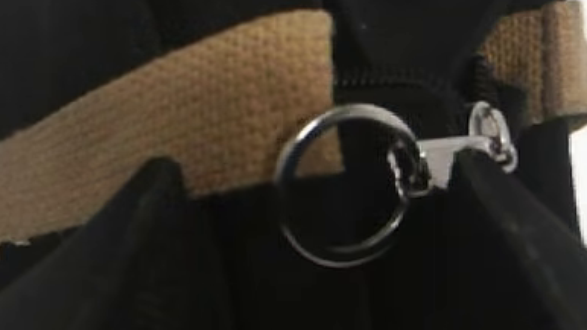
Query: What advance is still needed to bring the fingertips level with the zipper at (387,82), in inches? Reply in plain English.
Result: The zipper at (387,82) lies ahead of the gripper tips, along the gripper axis, by 0.4 inches.
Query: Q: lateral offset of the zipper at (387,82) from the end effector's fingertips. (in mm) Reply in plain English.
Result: The left/right displacement of the zipper at (387,82) relative to the tool tip is 11 millimetres right.
